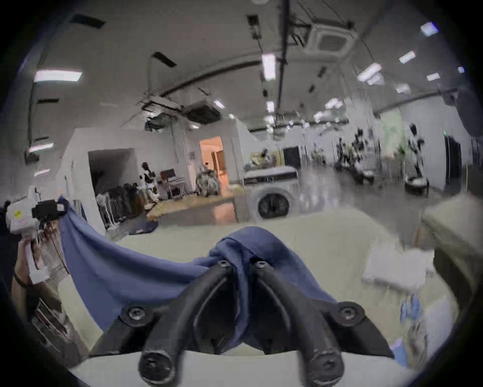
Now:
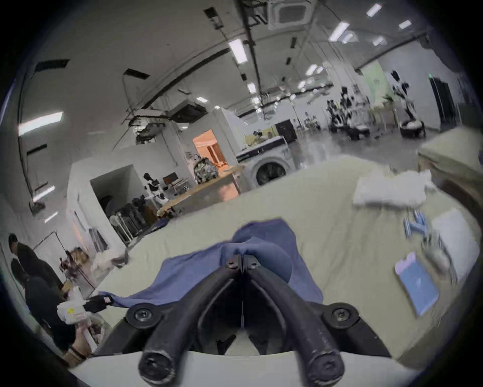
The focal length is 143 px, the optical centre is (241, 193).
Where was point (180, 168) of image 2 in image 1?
[180, 166]
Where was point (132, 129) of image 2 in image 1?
[144, 114]
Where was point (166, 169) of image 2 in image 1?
[165, 164]
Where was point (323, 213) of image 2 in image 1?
[332, 278]
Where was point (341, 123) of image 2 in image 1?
[348, 164]
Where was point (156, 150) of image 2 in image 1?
[161, 141]
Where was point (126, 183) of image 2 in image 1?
[123, 165]
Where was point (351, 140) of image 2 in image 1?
[354, 183]
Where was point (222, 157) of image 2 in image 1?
[223, 167]
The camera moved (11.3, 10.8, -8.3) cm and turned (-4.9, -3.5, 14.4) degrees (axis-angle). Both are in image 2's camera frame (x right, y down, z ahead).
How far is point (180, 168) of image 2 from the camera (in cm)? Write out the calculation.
Same point in image 1: (180, 166)
Lens distortion: too large to triangulate
Depth ≈ 631.5 cm
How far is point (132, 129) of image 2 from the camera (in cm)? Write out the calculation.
Same point in image 1: (144, 114)
Lens distortion: too large to triangulate
Depth ≈ 482.4 cm
